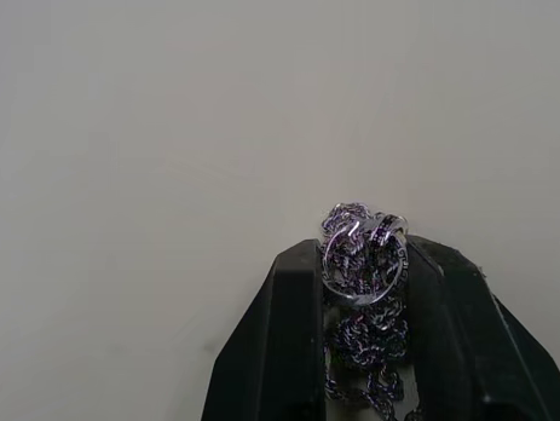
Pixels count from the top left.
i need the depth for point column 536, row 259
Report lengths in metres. 0.101 m
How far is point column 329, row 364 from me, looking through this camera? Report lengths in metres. 0.088 m
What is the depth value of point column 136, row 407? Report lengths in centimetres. 9.5 cm
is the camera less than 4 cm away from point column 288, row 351 No
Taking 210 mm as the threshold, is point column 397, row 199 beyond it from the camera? No
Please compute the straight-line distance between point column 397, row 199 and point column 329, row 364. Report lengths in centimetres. 4.3 cm
